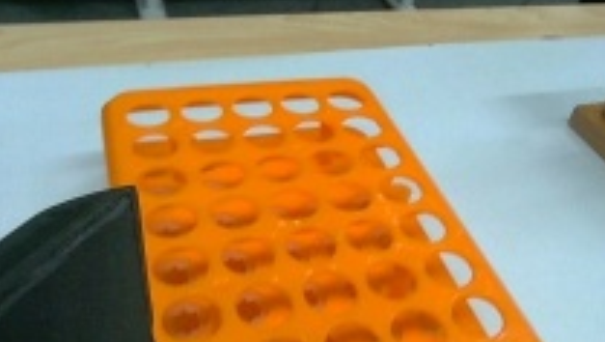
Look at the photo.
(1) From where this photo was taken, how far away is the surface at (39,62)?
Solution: 431 mm.
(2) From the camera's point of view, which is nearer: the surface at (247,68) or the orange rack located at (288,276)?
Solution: I'd say the orange rack located at (288,276).
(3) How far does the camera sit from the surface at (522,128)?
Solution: The camera is 389 mm from the surface at (522,128).
